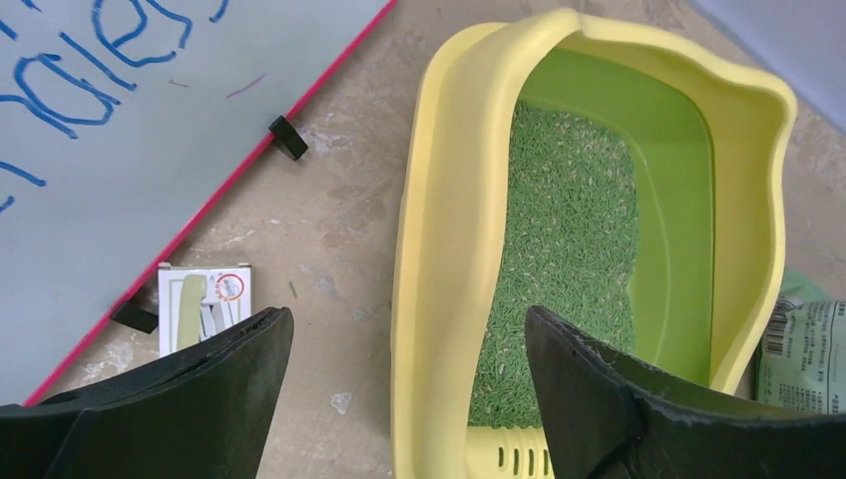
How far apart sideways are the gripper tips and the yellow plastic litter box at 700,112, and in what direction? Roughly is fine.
21 centimetres right.
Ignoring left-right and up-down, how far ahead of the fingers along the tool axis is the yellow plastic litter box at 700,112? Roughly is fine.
21 centimetres.
